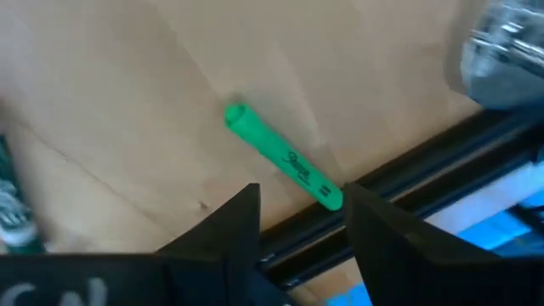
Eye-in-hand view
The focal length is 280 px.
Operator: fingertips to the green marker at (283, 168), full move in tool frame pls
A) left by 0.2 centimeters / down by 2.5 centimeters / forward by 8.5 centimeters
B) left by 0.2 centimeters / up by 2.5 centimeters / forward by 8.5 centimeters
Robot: A) left by 0.2 centimeters / down by 2.5 centimeters / forward by 8.5 centimeters
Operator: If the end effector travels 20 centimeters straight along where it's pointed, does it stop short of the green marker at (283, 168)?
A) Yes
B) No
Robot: B) No
